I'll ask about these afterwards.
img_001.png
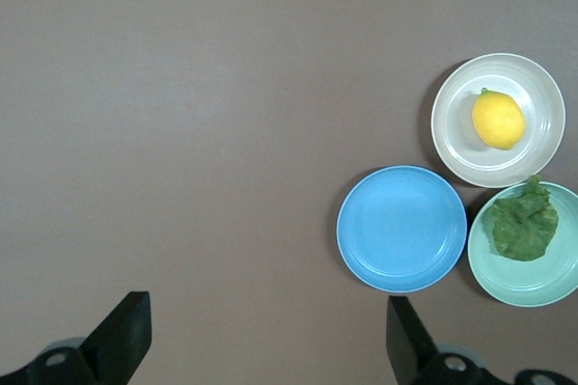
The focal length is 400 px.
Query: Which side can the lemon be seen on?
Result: right
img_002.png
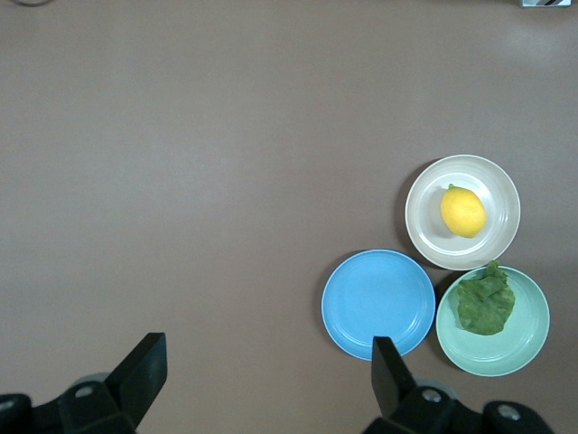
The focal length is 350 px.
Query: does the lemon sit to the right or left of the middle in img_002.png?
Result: right
